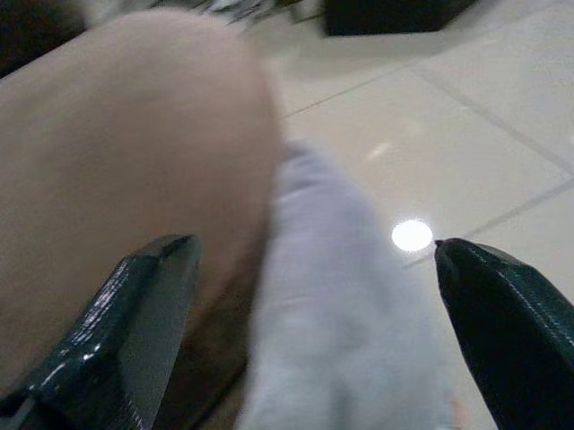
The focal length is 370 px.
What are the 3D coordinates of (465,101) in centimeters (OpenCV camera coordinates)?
(41.4, -27.3, 87.0)

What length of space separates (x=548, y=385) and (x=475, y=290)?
2.3 cm

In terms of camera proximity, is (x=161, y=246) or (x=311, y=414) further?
(x=311, y=414)

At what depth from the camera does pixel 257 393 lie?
205mm

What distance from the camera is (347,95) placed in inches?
37.49

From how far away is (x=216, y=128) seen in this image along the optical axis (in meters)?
0.337

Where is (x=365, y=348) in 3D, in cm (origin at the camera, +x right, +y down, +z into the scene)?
(4.8, 8.7, 23.9)

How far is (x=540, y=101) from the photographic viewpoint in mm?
835

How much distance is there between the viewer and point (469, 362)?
8.7cm

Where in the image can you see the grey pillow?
[340, 305]

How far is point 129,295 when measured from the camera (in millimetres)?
68

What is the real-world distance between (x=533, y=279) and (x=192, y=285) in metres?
0.084

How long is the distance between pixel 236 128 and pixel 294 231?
0.432 feet

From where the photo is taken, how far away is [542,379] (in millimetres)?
65

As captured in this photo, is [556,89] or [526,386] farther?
[556,89]

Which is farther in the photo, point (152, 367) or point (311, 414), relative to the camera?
point (311, 414)

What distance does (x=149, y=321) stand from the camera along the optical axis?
0.233 ft

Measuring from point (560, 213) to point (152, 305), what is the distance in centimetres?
76.1
